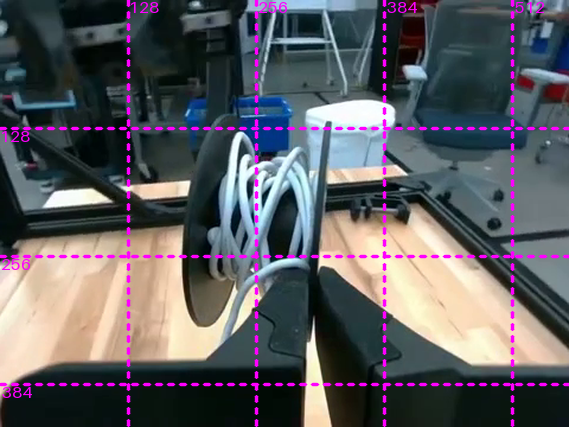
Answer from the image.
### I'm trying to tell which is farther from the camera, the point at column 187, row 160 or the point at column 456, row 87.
The point at column 187, row 160

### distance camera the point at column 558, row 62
9.2 feet

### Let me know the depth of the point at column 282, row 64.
17.6 feet

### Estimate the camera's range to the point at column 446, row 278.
1.8 feet

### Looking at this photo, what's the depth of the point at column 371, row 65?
13.8 feet

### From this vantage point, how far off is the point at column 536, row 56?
9.4 feet

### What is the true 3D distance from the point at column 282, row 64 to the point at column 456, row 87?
11.9 feet

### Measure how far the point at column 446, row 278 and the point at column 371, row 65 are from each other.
13.5 feet

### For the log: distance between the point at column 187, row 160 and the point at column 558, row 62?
9.0 feet

